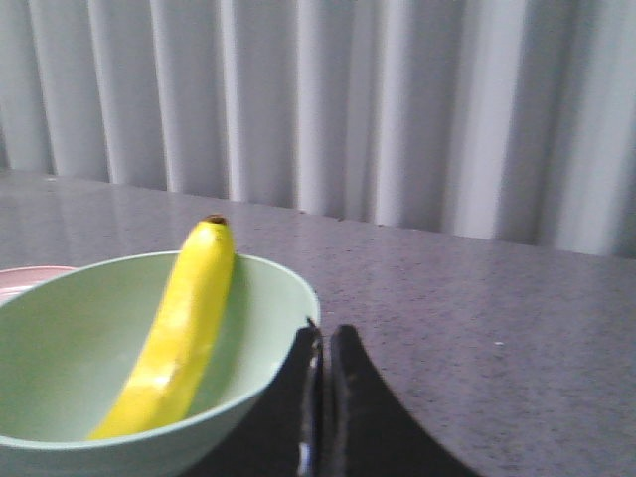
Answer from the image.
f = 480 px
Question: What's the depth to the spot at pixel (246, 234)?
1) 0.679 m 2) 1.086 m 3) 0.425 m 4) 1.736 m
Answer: 1

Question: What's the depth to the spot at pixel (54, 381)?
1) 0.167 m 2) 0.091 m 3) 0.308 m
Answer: 3

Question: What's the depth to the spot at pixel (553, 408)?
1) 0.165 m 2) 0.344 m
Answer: 2

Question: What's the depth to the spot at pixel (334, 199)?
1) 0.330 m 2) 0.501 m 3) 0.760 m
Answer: 3

